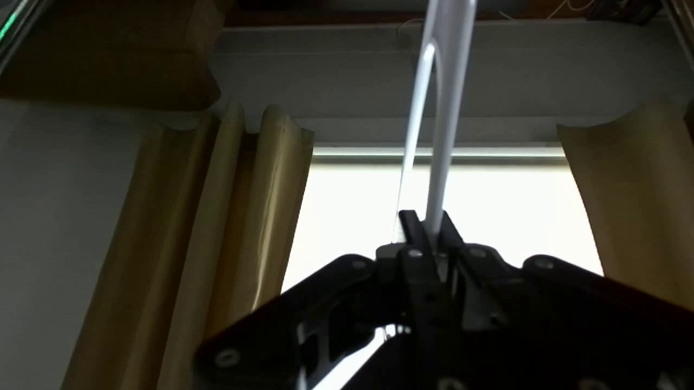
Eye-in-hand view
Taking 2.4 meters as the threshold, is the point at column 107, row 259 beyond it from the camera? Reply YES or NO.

NO.

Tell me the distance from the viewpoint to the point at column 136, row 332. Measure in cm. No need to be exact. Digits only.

101

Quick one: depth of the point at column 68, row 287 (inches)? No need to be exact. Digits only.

48

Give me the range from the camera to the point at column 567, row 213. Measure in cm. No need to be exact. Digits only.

117

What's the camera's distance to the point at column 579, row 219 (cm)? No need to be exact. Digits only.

115

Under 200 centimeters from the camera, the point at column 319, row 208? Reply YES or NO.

YES.

